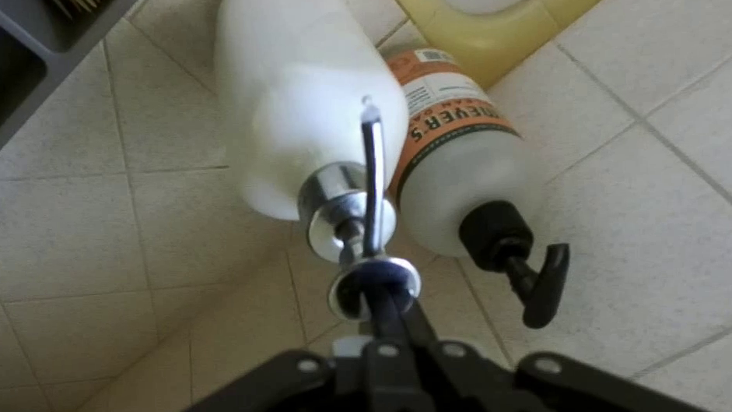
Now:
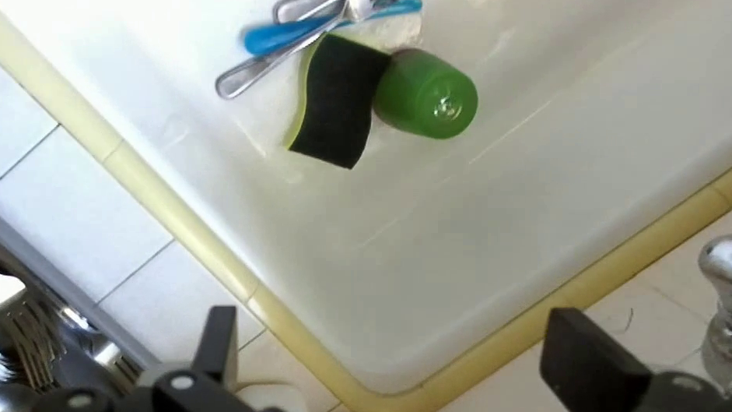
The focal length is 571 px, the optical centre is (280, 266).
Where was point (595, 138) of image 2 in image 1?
out of view
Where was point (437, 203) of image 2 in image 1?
out of view
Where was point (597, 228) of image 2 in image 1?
out of view
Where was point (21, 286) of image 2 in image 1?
out of view
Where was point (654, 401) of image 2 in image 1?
on the gripper
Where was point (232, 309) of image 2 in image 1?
moved
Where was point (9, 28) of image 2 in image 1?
out of view
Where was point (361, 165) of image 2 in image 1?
out of view
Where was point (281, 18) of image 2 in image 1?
out of view
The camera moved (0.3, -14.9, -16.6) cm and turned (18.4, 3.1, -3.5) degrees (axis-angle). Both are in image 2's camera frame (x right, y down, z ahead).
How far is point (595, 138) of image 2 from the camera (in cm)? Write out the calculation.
In image 1: out of view, so can't triangulate
Depth by eye ≈ 55.4 cm
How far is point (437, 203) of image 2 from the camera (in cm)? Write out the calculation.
In image 1: out of view, so can't triangulate
Depth by eye ≈ 60.6 cm
